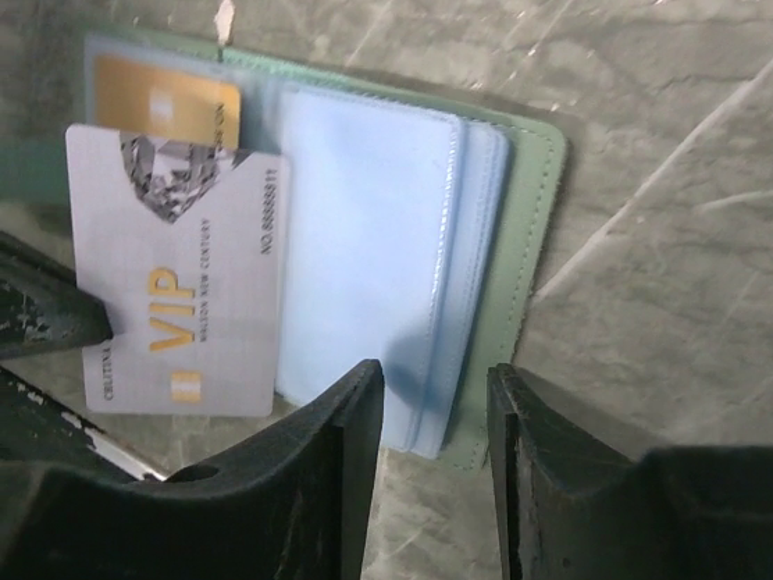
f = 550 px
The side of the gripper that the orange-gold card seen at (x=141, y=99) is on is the left.
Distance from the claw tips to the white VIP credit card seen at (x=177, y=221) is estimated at 8.3 centimetres.
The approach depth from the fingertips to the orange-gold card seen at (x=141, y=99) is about 6.6 centimetres.
